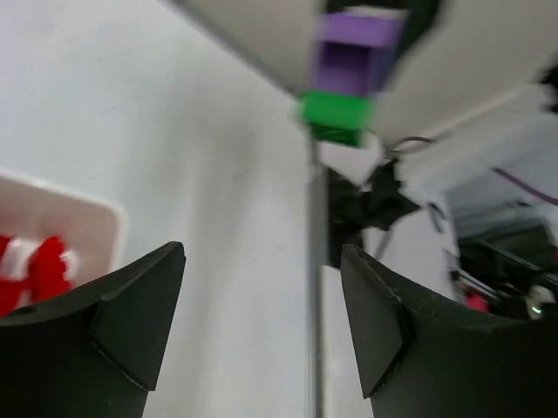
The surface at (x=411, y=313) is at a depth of 7.4 centimetres.
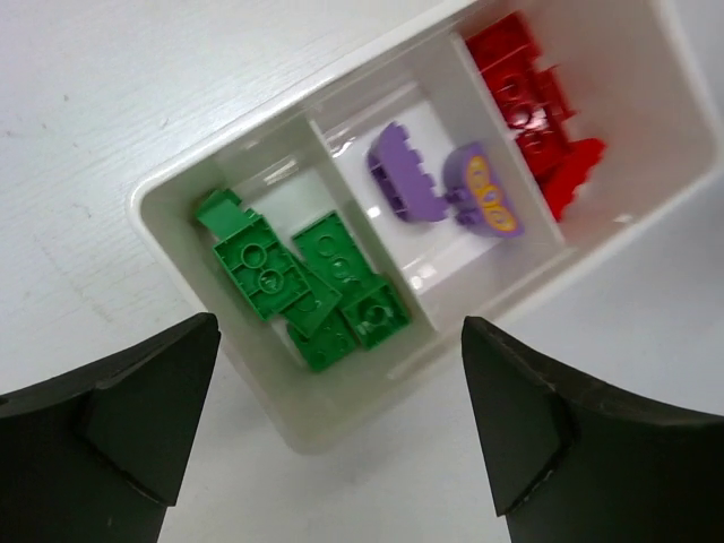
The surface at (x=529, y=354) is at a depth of 10.6 centimetres.
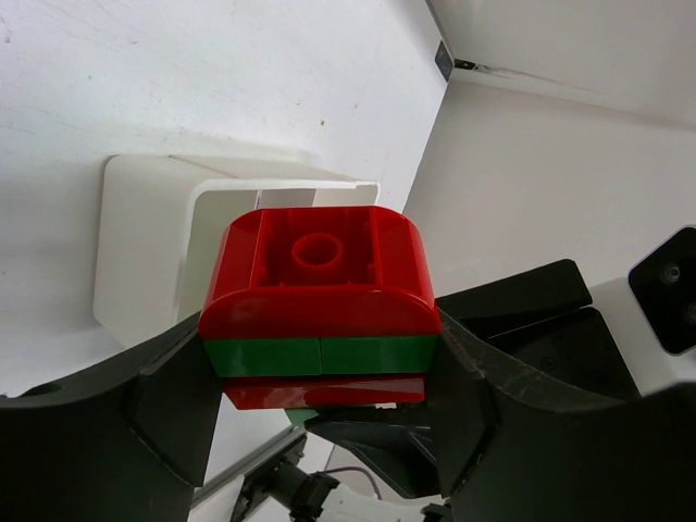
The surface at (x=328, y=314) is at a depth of 10.4 centimetres.
